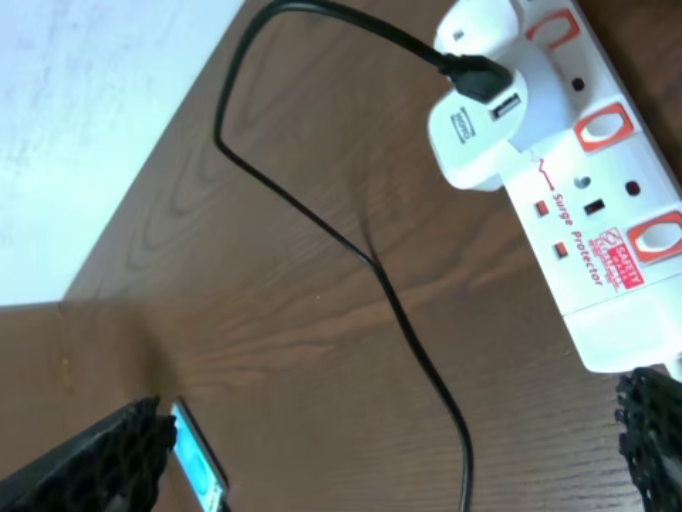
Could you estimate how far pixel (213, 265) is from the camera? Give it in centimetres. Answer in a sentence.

Pixel (213, 265) appears at a camera distance of 53.2 cm.

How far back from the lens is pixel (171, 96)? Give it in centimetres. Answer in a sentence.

The depth of pixel (171, 96) is 57.3 cm.

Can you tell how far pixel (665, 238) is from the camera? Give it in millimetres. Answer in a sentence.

In camera coordinates, pixel (665, 238) has a depth of 180 mm.

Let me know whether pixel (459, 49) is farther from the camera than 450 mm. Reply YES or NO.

NO

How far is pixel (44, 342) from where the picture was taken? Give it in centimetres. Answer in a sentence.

The estimated depth of pixel (44, 342) from the camera is 110.7 cm.

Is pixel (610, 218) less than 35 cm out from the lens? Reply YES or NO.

YES

